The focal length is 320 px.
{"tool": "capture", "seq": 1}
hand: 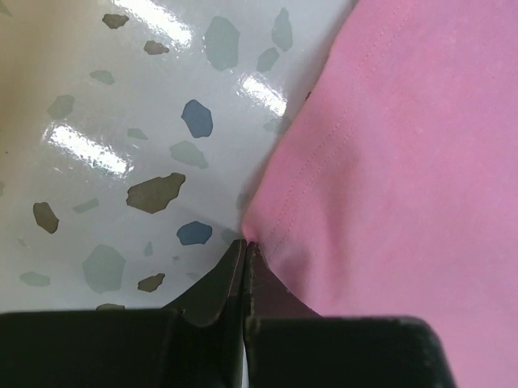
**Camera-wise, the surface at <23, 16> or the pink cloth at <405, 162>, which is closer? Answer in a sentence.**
That would be the surface at <23, 16>.

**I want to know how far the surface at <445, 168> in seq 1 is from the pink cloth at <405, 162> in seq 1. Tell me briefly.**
Close to 2.5 centimeters.

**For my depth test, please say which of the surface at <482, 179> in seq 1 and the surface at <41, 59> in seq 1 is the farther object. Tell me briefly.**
The surface at <482, 179> in seq 1.

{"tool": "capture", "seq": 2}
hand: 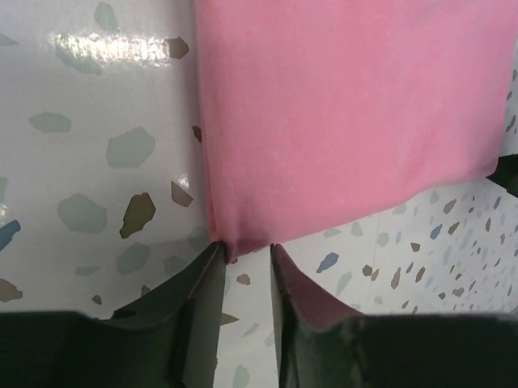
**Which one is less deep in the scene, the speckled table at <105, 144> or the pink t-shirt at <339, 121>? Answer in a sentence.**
The speckled table is closest.

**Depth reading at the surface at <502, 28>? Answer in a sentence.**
That's 21.6 centimeters.

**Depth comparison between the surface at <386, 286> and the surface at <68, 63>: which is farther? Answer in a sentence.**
The farther one is the surface at <386, 286>.

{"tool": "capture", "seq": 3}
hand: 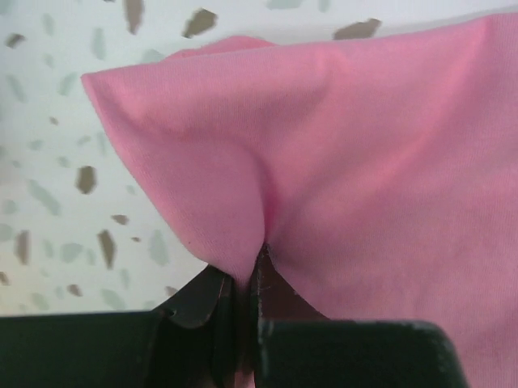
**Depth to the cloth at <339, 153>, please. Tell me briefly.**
14.8 centimeters, roughly.

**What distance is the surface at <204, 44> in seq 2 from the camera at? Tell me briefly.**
12.1 centimeters.

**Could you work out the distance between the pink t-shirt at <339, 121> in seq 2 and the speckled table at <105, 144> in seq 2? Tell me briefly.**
Around 10.9 centimeters.

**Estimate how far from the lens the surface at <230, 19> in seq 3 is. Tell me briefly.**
Looks like 15.3 centimeters.

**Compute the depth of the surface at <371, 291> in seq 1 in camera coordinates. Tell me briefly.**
Looks like 16.9 centimeters.

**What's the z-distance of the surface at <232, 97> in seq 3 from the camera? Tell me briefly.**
Around 13.8 centimeters.

